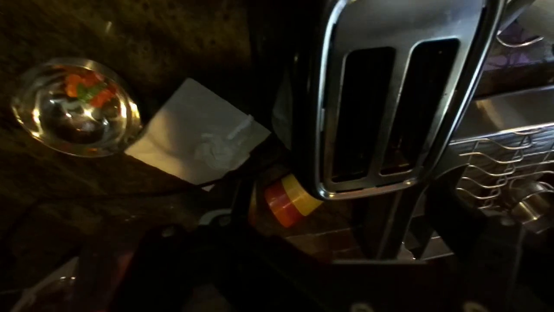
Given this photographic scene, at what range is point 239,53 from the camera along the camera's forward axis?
0.39 meters

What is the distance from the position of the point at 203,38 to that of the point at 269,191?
0.882 ft

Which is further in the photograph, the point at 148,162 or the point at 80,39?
the point at 148,162

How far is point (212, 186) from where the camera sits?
1.749 ft

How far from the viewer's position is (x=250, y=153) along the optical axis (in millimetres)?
495

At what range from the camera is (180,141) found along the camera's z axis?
1.500 feet

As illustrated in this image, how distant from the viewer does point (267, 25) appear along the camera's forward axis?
369 millimetres

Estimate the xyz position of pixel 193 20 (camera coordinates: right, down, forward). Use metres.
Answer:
(-0.095, -0.152, 0.352)

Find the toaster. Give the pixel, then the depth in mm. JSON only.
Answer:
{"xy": [391, 108], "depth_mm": 260}

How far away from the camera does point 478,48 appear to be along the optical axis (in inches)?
9.05

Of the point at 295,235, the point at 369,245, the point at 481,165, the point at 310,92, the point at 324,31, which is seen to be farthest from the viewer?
the point at 295,235

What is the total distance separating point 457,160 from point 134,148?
16.52 inches

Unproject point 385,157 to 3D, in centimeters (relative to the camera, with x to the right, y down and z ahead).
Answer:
(10.2, 0.0, 30.5)

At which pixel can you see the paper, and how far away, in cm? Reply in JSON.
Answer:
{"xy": [186, 130], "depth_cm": 44.7}

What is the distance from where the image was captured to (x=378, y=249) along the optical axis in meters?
0.54

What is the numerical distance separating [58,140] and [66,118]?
1.14 inches

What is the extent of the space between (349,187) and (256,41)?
0.20 meters

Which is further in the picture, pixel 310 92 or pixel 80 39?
pixel 80 39

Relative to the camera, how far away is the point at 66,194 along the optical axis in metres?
0.50

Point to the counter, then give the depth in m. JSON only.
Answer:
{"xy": [181, 41], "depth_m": 0.365}
